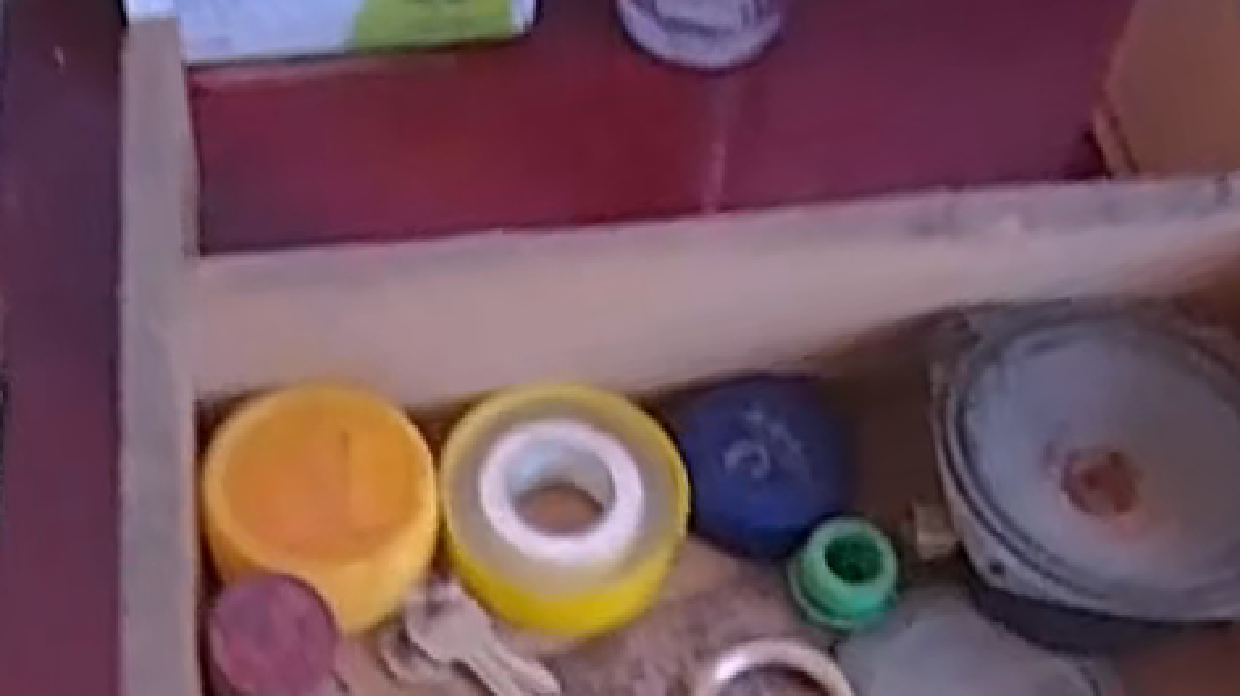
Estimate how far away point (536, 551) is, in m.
0.58
